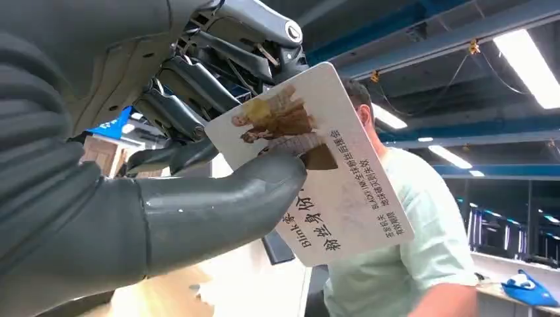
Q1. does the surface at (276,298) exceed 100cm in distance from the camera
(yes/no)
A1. no

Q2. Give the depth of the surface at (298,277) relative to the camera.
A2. approx. 58.8cm

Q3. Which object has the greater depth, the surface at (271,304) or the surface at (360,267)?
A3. the surface at (360,267)

